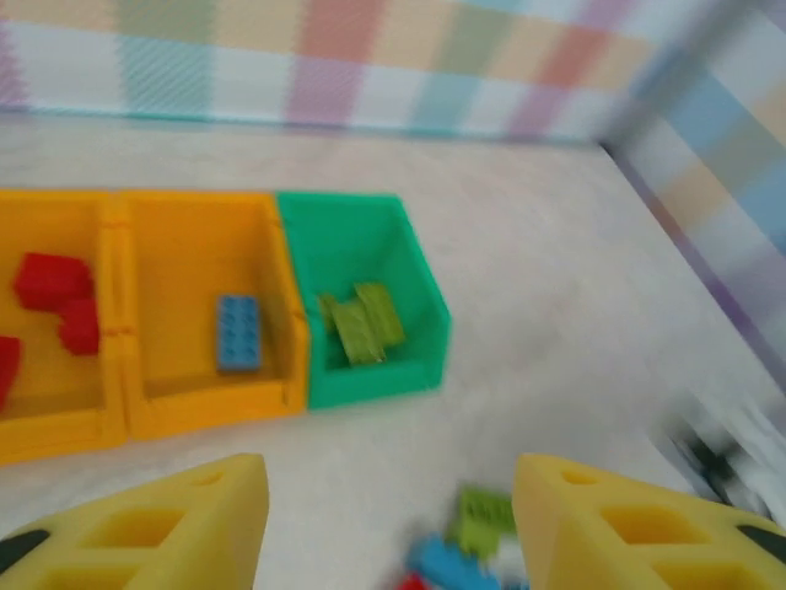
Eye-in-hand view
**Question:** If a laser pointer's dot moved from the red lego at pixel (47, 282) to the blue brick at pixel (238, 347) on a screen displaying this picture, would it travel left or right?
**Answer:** right

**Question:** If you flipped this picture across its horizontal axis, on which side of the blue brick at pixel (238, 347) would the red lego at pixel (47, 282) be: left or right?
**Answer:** left

